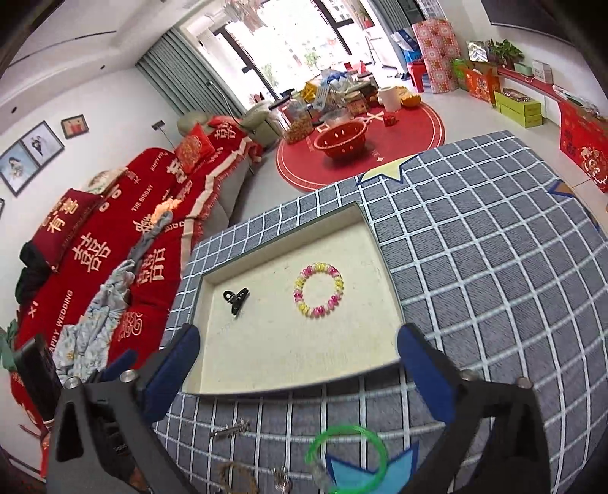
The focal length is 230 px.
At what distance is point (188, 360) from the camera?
0.292 ft

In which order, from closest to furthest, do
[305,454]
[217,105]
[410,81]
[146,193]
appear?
[305,454] → [146,193] → [410,81] → [217,105]

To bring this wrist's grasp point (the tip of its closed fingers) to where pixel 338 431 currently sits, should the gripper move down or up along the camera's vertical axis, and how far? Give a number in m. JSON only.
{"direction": "down", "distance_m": 0.123}

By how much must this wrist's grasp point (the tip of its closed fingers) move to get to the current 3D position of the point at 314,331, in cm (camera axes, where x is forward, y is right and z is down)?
(12.2, 1.8, 4.3)

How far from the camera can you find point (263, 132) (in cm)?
212.9

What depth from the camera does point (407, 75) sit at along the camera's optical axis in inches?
82.14

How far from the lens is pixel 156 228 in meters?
1.169

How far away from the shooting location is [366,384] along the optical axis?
0.622 ft

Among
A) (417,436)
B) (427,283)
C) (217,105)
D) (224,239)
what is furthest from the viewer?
(217,105)

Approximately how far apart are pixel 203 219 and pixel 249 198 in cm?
76.0

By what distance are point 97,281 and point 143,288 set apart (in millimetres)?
510

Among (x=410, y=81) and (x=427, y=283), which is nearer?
(x=427, y=283)

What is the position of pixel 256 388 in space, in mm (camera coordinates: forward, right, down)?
(240, -48, 150)

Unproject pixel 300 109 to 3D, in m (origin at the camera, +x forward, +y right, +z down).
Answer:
(1.058, 0.015, -0.797)

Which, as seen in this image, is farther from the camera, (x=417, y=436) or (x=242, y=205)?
(x=242, y=205)

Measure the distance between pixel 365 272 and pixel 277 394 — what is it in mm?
171

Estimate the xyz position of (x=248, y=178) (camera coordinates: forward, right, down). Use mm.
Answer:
(2210, -493, -812)

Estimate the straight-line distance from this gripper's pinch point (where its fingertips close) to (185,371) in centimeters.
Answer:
6.8

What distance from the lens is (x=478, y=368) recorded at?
140 mm

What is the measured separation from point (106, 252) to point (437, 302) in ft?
5.416

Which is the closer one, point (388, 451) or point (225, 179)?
point (388, 451)

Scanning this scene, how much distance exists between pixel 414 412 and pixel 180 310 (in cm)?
43.6

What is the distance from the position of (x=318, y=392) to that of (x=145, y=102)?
343.3 cm

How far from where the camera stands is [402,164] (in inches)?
13.57

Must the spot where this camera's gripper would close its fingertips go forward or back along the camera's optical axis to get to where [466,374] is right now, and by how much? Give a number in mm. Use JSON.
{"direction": "back", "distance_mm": 69}

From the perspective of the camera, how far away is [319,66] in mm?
3140

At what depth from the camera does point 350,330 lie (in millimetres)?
230
